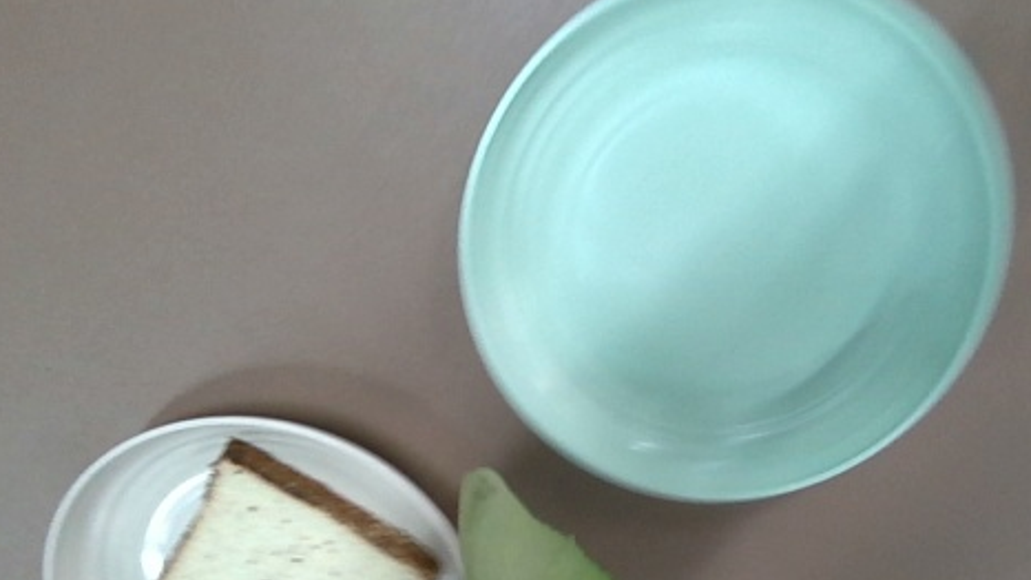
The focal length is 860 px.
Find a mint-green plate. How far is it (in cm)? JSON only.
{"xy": [740, 198], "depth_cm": 32.7}
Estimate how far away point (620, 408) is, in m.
0.35
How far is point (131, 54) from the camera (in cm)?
31.9
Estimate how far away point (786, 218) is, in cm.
32.9
